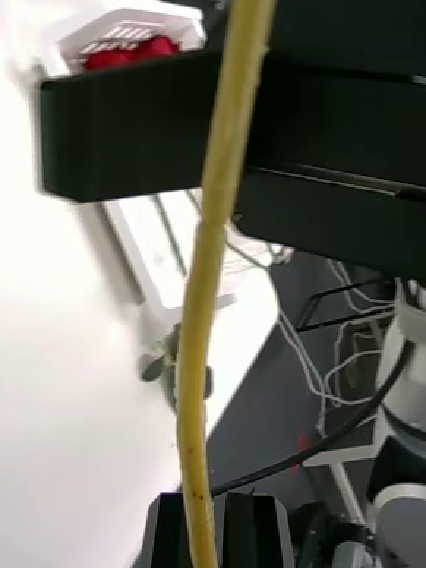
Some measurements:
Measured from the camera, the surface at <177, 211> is 818 mm away.
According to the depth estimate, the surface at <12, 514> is 478 mm from the camera.
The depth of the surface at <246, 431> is 2409 mm.
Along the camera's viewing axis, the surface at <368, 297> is 4105 mm out.
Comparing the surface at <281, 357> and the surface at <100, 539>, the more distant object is the surface at <281, 357>.
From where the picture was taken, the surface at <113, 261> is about 677 mm away.
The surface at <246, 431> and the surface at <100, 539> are 1901 mm apart.
